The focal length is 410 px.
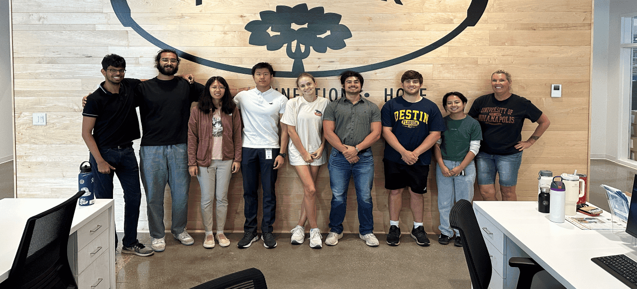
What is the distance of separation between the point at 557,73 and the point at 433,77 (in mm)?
1297

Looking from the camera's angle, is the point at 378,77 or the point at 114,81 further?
the point at 378,77

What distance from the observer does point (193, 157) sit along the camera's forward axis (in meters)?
3.89

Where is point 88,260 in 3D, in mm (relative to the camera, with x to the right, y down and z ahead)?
(-1404, 710, 2490)

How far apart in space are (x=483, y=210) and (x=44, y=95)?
442cm

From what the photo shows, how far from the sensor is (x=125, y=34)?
4.26 m

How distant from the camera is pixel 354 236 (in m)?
4.30

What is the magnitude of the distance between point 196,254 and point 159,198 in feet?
2.13

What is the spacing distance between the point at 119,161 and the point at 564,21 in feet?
15.0

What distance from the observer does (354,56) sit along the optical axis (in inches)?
168

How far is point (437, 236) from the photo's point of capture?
432 centimetres

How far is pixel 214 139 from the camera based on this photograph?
155 inches

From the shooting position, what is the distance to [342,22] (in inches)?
168

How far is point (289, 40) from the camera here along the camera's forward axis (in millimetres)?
4273

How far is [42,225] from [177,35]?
2949 mm

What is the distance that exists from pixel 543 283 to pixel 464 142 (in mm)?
1849

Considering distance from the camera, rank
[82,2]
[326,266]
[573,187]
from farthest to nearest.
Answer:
[82,2]
[326,266]
[573,187]

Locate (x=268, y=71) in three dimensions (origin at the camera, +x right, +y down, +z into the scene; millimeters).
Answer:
(-497, -724, 4047)

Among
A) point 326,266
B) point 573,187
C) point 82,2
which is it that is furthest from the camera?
point 82,2

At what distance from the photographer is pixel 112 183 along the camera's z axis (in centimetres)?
369

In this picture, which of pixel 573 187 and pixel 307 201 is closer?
pixel 573 187

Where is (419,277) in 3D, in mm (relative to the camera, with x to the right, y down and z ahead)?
(820, 1074, 3299)

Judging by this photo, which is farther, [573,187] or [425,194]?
[425,194]
